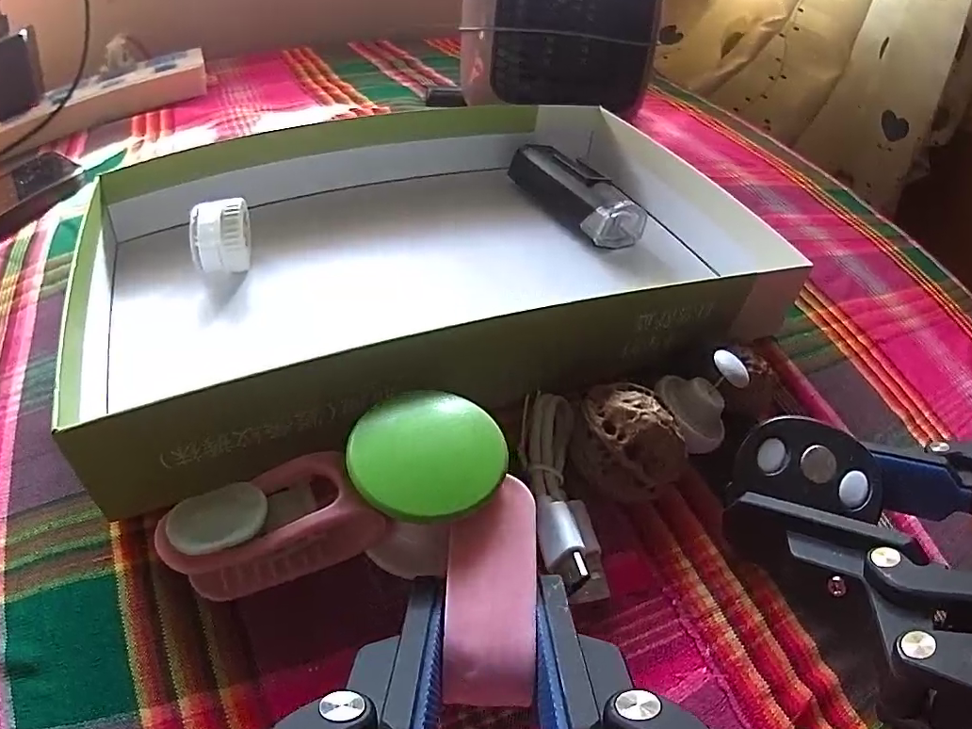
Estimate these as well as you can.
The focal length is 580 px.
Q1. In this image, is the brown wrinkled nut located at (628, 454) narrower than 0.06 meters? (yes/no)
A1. yes

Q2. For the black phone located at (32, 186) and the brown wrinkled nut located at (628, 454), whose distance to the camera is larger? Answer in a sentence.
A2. Comparing the brown wrinkled nut located at (628, 454) and the black phone located at (32, 186), the more distant object is the black phone.

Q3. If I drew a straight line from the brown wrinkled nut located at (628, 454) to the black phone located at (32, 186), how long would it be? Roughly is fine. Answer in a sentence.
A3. The brown wrinkled nut located at (628, 454) and the black phone located at (32, 186) are 32 centimeters apart.

